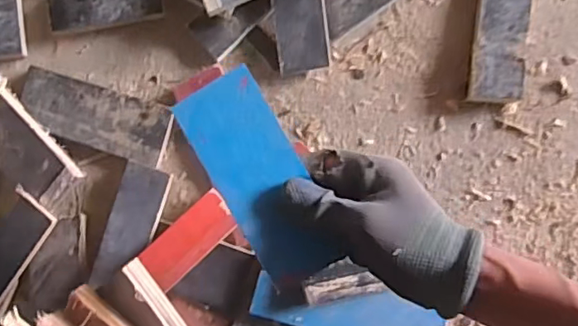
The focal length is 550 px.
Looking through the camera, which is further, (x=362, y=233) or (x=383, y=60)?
(x=383, y=60)

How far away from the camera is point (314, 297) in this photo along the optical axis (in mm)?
501

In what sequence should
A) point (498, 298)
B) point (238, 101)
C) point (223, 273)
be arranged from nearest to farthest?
point (498, 298) → point (238, 101) → point (223, 273)

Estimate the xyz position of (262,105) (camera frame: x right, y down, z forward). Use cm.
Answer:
(-2.1, -3.9, 38.9)

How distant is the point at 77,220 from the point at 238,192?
0.24 metres

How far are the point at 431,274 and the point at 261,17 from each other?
0.32m

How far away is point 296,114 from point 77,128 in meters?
0.23

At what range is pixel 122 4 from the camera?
0.56m

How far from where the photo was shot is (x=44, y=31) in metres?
0.57

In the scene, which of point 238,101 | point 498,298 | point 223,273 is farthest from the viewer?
point 223,273

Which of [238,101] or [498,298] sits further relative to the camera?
[238,101]

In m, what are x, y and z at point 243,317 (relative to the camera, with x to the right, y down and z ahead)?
(-0.046, 0.153, 0.533)

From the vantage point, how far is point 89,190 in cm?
56.2

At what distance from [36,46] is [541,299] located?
52.2 cm

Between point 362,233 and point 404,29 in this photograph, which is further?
point 404,29

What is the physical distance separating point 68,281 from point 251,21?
32.5 cm

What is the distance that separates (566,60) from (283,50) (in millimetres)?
261

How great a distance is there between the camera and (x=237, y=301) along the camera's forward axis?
1.756 ft

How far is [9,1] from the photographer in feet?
1.86

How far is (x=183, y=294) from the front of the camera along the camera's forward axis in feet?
1.76

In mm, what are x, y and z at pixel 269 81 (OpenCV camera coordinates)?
(-22, -80, 562)

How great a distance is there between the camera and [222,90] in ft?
1.28

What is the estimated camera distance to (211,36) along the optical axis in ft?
1.83
